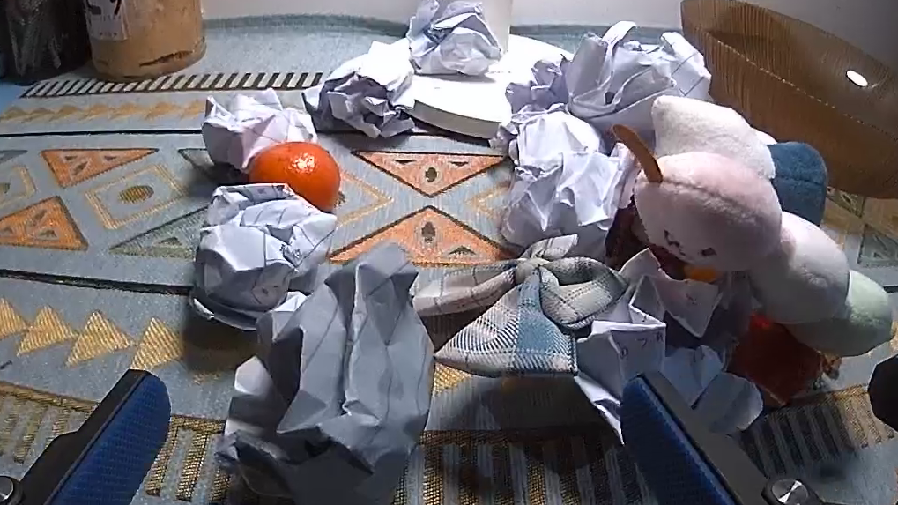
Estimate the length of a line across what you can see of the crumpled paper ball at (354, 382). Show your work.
True span ~ 4.4 cm
Edges: (260, 339), (427, 416)
Apparent span = sqrt((427 - 260)**2 + (416 - 339)**2) = 184 px
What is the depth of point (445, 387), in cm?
17.7
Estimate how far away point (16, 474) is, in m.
0.134
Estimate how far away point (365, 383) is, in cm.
11.3
